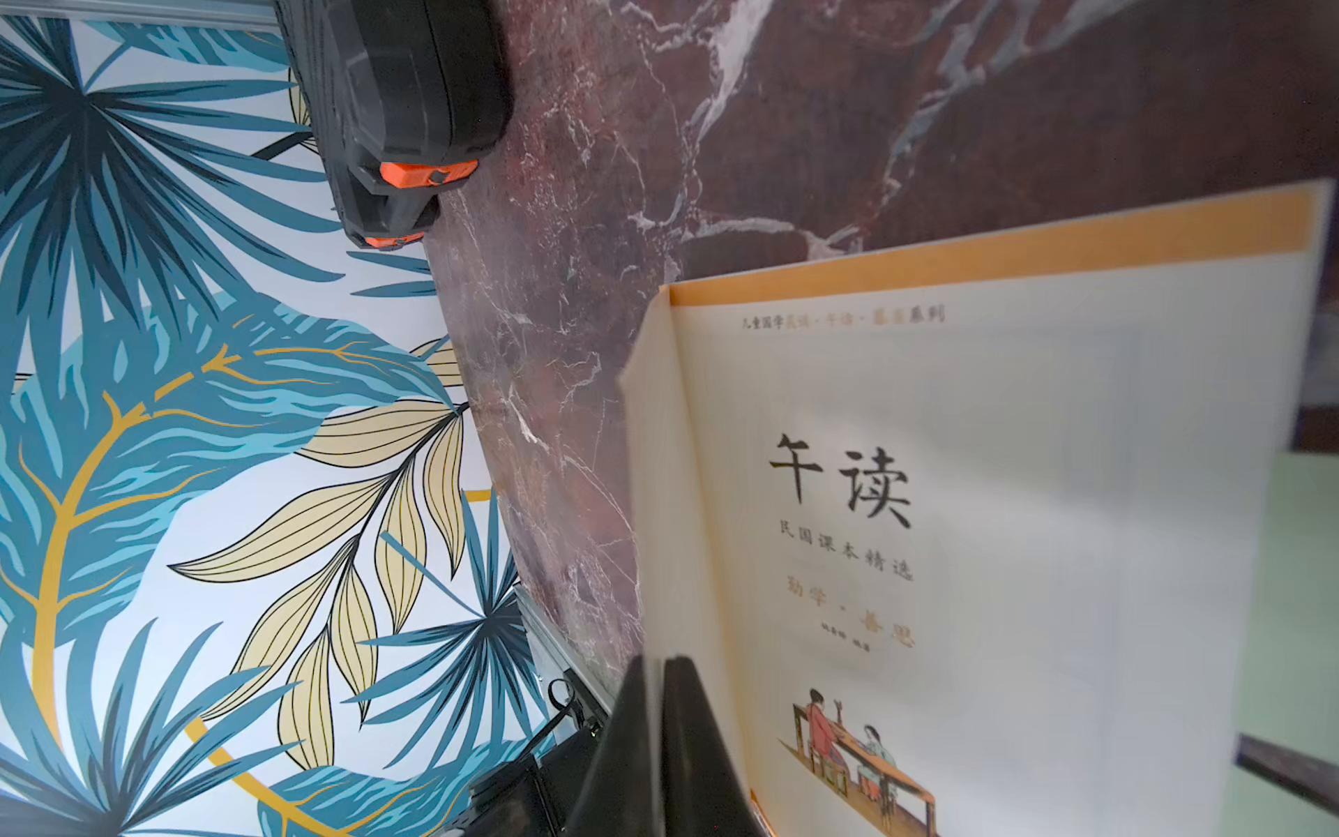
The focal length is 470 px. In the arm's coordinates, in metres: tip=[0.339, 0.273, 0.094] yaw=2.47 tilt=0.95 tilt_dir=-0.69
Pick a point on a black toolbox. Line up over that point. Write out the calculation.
Black toolbox: at (397, 65)
Going straight down, the gripper lands at: (873, 532)
Error right in the image ≈ -0.239 m
Error up in the image ≈ 0.128 m
Image right, in the arm's axes = (cos(yaw), sin(yaw)) = (cos(2.47), sin(2.47)) = (-0.783, 0.622)
Image up, in the arm's axes = (-sin(yaw), cos(yaw)) = (-0.622, -0.783)
Move = error right * image right + error up * image up = -0.239 * (-0.783, 0.622) + 0.128 * (-0.622, -0.783) = (0.108, -0.249) m
New position = tip + move = (0.339, 0.273) + (0.108, -0.249) = (0.447, 0.024) m
Length of the move = sqrt(0.108^2 + (-0.249)^2) = 0.271 m
Lined up before moving (within 0.02 m)? 0.271 >= 0.02, so no
